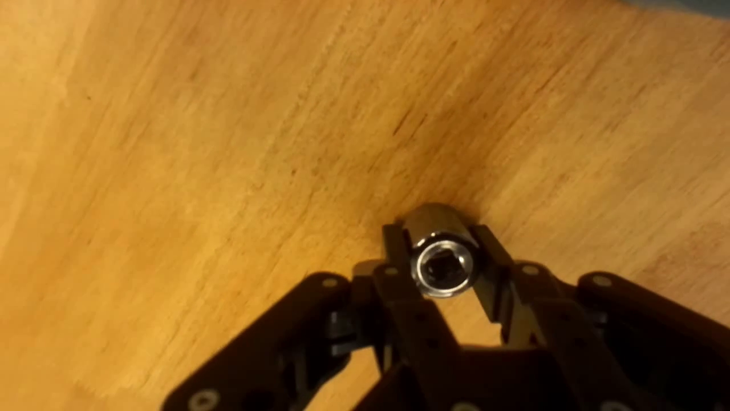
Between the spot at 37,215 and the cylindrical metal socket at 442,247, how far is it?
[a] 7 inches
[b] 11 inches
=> a
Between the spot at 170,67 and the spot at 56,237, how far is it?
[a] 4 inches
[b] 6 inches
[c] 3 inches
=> a
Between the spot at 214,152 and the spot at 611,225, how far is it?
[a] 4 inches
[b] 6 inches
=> b
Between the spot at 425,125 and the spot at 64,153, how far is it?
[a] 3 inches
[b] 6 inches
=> b
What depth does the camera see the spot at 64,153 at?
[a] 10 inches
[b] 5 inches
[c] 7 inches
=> c
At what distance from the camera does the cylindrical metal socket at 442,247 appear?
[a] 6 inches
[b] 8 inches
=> a
